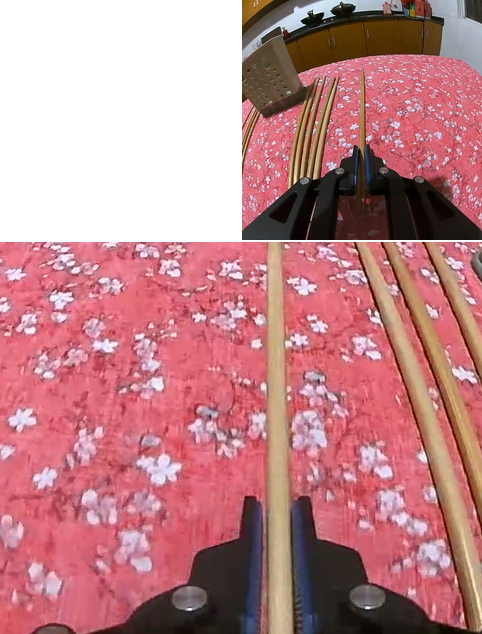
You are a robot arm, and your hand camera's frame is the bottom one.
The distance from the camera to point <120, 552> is 12.6 cm.
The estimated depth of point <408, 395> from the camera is 15.9 cm.
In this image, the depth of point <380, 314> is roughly 18.2 cm.
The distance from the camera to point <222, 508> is 13.5 cm.
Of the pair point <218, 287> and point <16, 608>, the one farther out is point <218, 287>.
